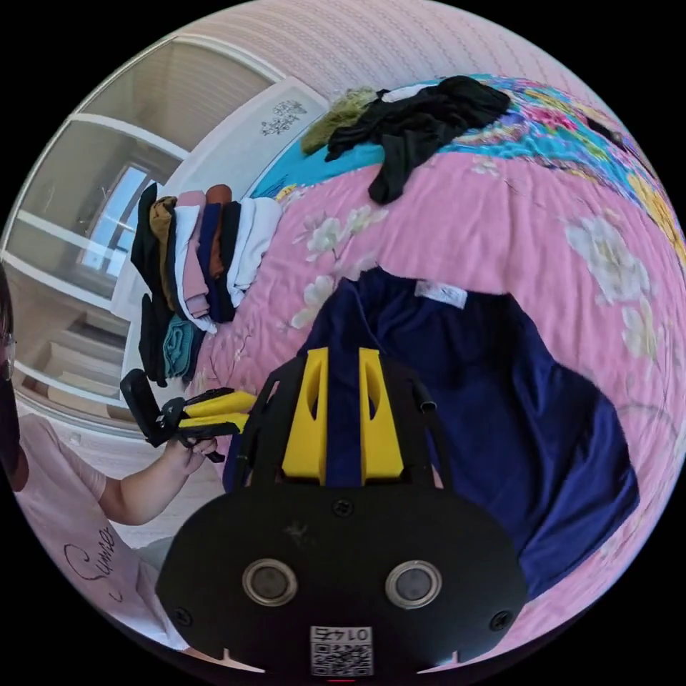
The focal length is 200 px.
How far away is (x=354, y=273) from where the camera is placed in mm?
273

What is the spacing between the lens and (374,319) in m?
0.23

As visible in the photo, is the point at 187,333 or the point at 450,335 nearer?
the point at 450,335

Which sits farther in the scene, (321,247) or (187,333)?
(187,333)

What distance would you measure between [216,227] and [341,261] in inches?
14.23

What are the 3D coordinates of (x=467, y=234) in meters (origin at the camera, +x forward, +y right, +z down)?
(0.178, 0.140, -0.130)

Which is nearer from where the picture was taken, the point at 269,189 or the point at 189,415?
the point at 189,415

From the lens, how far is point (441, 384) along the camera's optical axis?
17.4 centimetres

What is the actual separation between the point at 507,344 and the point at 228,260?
57.5 centimetres

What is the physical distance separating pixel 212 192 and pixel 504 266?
63.9cm

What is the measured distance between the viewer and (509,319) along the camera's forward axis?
142 mm

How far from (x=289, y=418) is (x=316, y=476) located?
0.086ft

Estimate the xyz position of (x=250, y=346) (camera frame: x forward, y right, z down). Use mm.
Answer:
(386, -193, -9)

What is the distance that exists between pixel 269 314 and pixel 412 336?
11.15 inches

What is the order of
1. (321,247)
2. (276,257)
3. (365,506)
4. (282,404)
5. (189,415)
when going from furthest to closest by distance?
(276,257), (321,247), (189,415), (282,404), (365,506)

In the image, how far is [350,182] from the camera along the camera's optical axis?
1.145ft

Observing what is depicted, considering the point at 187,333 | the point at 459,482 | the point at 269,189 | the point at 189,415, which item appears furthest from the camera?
the point at 269,189

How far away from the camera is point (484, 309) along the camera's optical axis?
16.1 cm

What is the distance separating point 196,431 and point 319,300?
0.25 metres

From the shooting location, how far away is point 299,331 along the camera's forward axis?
313 mm

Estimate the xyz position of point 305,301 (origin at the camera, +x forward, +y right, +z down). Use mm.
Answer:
(322, -64, -81)

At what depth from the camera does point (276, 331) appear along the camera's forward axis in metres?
0.35

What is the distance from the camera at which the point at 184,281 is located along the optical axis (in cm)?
36.6
